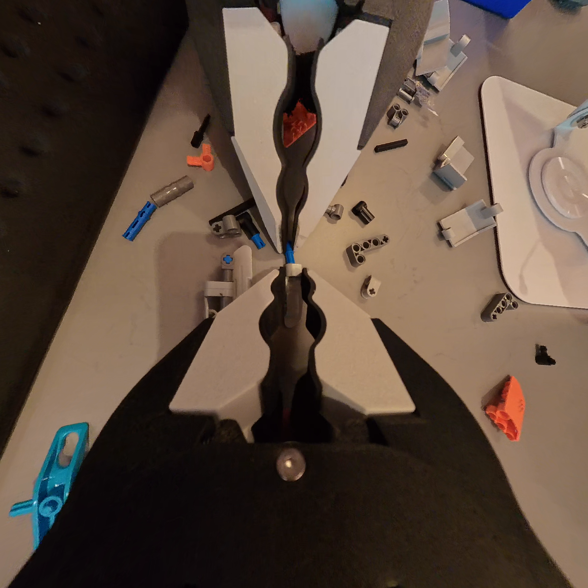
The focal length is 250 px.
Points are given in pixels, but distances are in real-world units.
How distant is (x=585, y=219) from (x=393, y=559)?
0.35 meters

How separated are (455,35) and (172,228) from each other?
328 millimetres

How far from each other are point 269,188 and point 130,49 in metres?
0.11

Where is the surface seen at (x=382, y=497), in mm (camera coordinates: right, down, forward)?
(16, 37, 45)

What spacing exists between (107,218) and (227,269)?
7.0 cm

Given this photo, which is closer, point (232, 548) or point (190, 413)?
point (232, 548)

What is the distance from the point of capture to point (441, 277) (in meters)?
0.19

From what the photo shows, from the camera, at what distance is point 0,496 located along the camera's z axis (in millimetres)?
105

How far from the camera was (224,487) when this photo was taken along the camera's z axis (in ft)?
0.15

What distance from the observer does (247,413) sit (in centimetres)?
6.9

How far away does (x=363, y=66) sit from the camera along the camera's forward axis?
0.10 m

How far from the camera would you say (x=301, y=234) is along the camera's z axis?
0.14 m

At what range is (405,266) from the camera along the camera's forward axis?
7.17 inches

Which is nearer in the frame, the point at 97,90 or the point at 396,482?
the point at 396,482

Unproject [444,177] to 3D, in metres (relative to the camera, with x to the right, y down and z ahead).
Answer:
(0.121, -0.094, 0.198)

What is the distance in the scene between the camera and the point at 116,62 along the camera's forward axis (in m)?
0.13

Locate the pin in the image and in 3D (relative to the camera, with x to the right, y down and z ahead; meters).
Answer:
(289, 253), at (-0.003, -0.025, 0.152)
